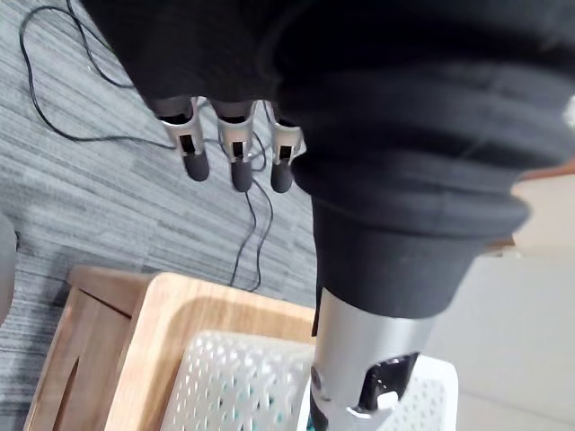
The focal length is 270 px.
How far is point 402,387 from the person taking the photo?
8.4 cm

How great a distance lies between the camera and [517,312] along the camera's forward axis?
1.17m

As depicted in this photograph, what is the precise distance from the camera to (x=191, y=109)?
12.3cm

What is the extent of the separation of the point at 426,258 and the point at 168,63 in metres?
0.09

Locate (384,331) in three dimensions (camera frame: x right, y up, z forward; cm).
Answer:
(2.3, -2.8, 7.0)

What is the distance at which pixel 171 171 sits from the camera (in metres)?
0.62

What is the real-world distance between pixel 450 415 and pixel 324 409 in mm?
255

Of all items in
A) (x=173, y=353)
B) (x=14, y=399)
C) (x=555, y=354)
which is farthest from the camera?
(x=555, y=354)

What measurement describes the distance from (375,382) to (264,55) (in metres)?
0.09

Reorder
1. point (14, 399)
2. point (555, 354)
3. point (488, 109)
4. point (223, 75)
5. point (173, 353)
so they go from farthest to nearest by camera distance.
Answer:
point (555, 354) > point (14, 399) > point (173, 353) > point (223, 75) > point (488, 109)

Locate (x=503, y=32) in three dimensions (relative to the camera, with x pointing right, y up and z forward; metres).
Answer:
(0.033, 0.030, 0.043)

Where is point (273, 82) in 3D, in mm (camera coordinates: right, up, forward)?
(-5, 34, 65)

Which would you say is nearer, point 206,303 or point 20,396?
point 206,303

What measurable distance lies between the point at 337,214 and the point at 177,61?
62mm

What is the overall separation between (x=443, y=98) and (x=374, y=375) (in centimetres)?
7.2

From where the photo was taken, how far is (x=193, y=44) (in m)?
0.07

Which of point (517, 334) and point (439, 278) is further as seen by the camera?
point (517, 334)

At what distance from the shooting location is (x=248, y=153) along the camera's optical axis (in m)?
0.17

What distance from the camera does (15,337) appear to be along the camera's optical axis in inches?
16.62

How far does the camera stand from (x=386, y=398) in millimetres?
83

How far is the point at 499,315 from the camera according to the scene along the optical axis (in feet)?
3.97
